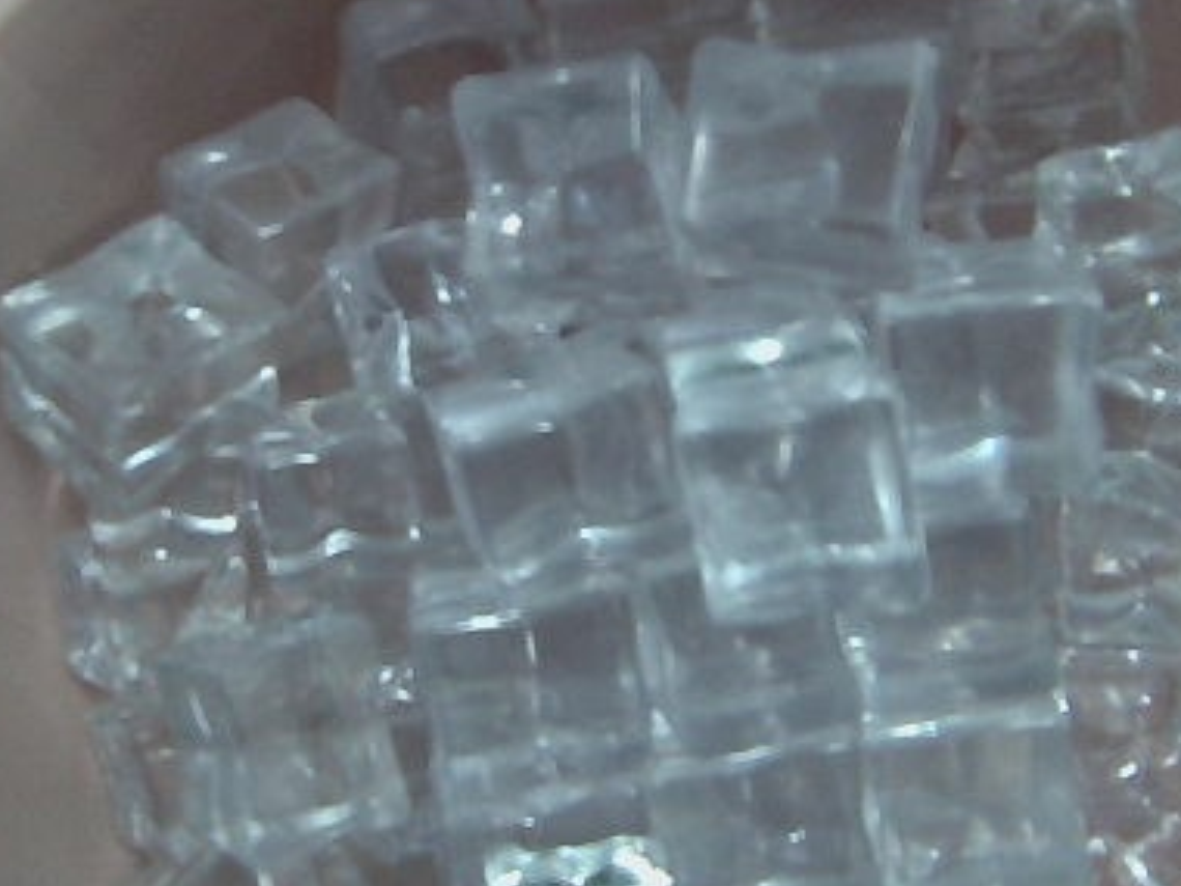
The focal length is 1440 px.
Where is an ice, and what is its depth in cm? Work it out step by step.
Location: (281, 191)
Endpoints: (215, 255), (335, 125)
Apparent size = √((335 - 215)² + (255 - 125)²) = 177 px
True size ≈ 2.0 cm
Depth = focal length · true size / apparent size = 1440 · 2.0 / 177 = 16.3 cm
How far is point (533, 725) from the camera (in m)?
0.164
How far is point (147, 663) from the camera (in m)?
0.171
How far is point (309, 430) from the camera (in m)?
0.165
